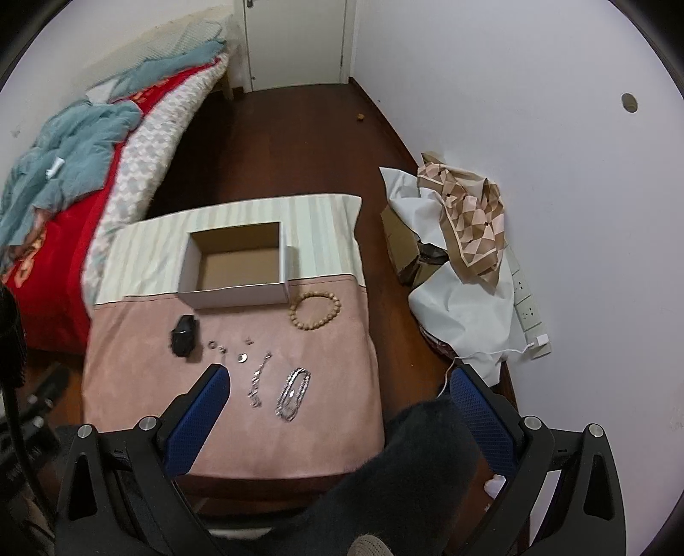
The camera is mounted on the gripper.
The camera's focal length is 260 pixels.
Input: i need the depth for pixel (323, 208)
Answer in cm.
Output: The distance between the lens and pixel (323, 208) is 53.0 centimetres.
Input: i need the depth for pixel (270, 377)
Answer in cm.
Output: The distance between the lens and pixel (270, 377) is 37.8 centimetres.
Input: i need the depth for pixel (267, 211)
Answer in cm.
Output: The distance between the lens and pixel (267, 211) is 51.9 centimetres.
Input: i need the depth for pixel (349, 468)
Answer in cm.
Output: The distance between the lens and pixel (349, 468) is 32.5 centimetres.
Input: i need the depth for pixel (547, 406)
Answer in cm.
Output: The distance between the lens and pixel (547, 406) is 55.1 centimetres.
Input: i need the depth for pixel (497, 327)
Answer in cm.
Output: The distance between the lens and pixel (497, 327) is 68.3 centimetres.
